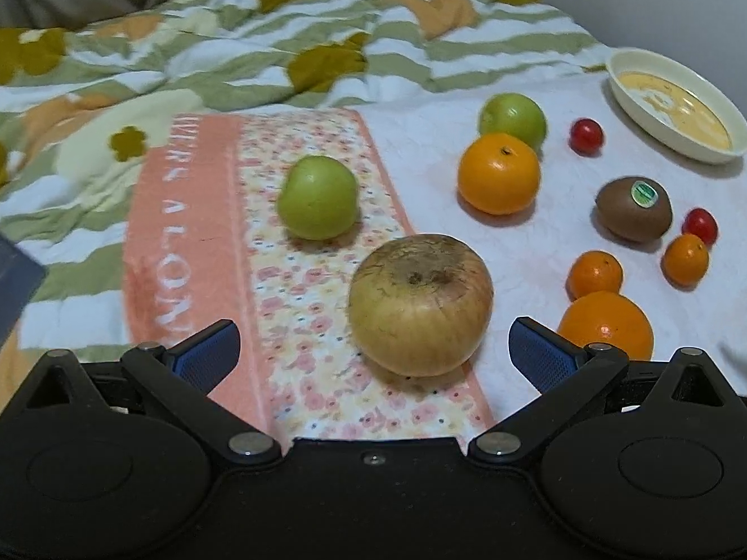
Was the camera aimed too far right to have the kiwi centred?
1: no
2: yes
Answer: 1: no
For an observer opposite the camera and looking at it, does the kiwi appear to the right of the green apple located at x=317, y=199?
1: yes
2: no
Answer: 2: no
